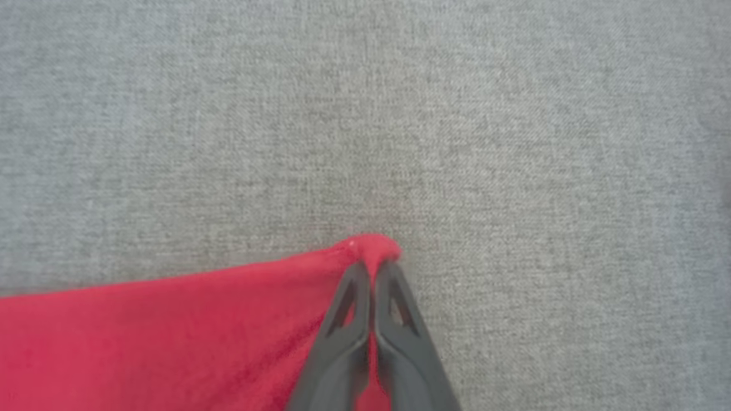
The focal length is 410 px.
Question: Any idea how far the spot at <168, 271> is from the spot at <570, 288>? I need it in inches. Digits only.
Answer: 4.1

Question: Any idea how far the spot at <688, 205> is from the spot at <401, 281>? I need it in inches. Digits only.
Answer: 3.7

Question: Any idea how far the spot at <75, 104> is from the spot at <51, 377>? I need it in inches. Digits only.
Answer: 2.7

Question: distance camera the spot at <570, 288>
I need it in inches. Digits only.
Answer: 4.2

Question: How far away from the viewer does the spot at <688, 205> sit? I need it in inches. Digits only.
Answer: 4.6

